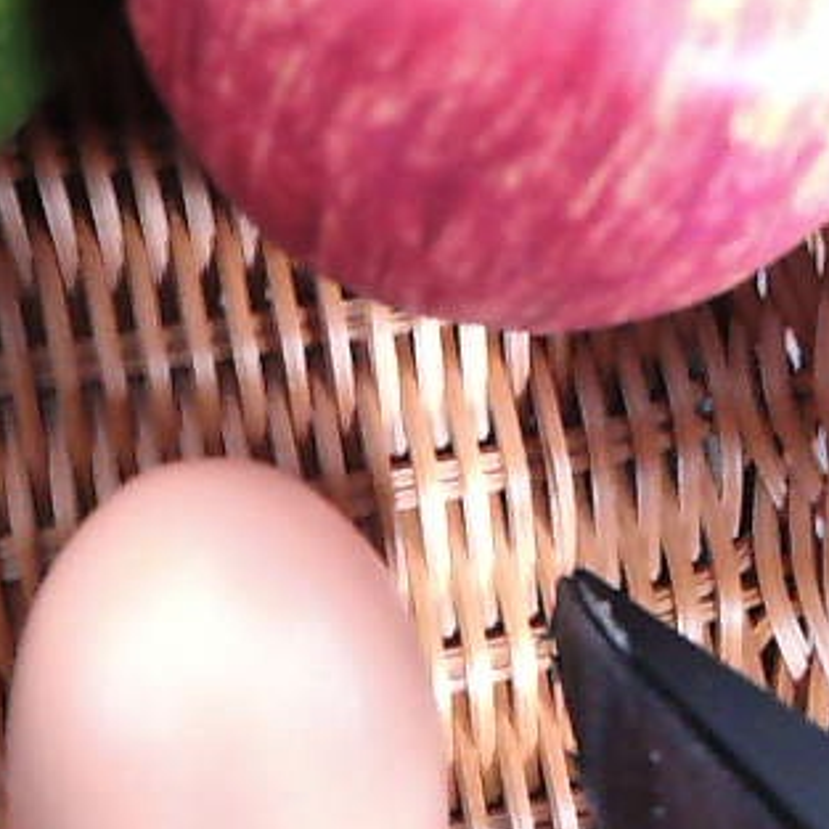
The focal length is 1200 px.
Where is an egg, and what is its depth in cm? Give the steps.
Location: (218, 724)
Opposite edges: (9, 709), (438, 709)
Size in pixels = 438 - 9 = 429 px
Physical size: about 4.0 cm
Distance = focal length * physical size / size in pixels = 1200 * 4.0 / 429 = 11.2 cm
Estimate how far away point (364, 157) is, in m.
0.077
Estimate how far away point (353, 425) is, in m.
0.141
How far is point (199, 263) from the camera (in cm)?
13.8
